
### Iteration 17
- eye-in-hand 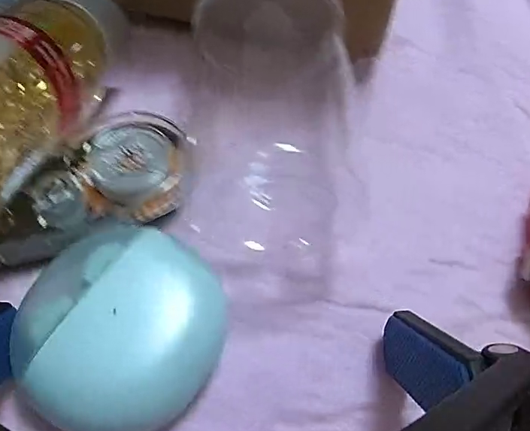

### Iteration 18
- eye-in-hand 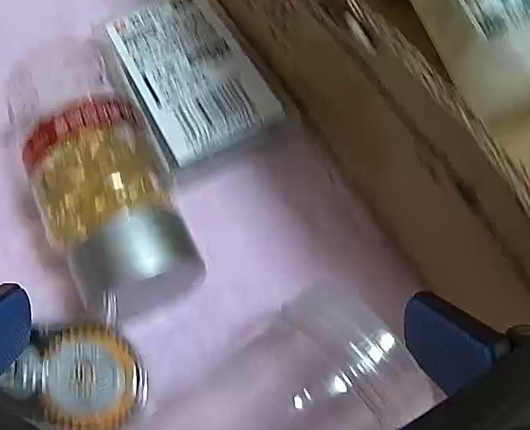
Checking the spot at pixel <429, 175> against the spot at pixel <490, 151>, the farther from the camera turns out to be the spot at pixel <429, 175>.
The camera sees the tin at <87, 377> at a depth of 17.4 cm.
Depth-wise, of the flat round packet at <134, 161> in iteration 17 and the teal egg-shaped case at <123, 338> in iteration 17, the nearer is the teal egg-shaped case.
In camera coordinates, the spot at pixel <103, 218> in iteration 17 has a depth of 15.7 cm.
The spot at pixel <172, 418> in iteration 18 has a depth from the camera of 18.1 cm.
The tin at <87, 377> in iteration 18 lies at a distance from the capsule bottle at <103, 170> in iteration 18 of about 6.6 cm.
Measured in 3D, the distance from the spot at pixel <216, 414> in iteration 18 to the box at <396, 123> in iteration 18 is 10.7 cm.
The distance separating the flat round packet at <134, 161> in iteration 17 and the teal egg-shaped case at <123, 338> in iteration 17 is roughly 6.3 cm.
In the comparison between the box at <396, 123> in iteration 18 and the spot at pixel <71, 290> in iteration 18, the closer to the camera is the box at <396, 123> in iteration 18.
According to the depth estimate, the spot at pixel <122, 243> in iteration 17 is 13.8 cm from the camera.
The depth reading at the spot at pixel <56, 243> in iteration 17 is 15.3 cm.
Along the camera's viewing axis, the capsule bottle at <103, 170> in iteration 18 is 16.7 cm out.
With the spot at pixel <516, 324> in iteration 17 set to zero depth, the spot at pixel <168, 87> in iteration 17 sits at 3.9 cm.
